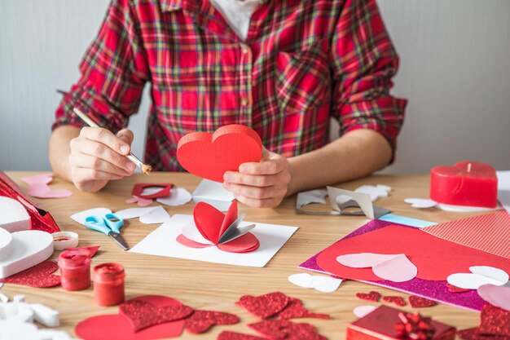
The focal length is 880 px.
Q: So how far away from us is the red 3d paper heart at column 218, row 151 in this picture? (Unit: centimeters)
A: About 118.2 centimeters
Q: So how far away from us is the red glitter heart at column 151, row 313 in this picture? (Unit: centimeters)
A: About 93.9 centimeters
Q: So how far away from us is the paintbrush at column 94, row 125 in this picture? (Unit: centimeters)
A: About 127.2 centimeters
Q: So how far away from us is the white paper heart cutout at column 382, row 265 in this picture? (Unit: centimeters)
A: About 105.4 centimeters
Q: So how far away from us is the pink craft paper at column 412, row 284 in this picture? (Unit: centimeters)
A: About 101.0 centimeters
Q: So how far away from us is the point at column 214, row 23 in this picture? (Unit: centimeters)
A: About 155.1 centimeters
